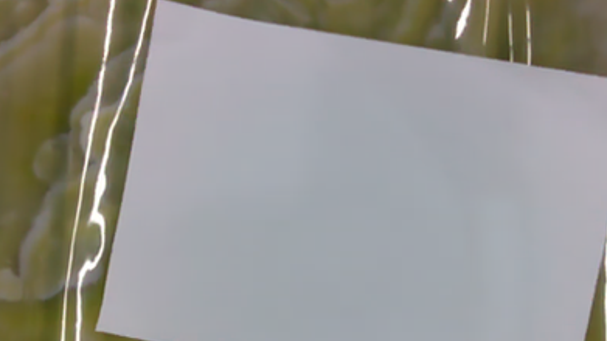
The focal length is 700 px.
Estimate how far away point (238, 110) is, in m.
0.45
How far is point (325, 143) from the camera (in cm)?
44.3
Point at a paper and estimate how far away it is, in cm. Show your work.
Pixel: (373, 179)
Opposite edges: (131, 158), (601, 256)
Span in the image = sqrt((601 - 131)^2 + (256 - 158)^2) = 480 px
Real span ≈ 30.2 cm
Depth = focal length * real span / span in the image = 700 * 30.2 / 480 = 44.0 cm
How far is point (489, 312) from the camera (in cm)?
43.8
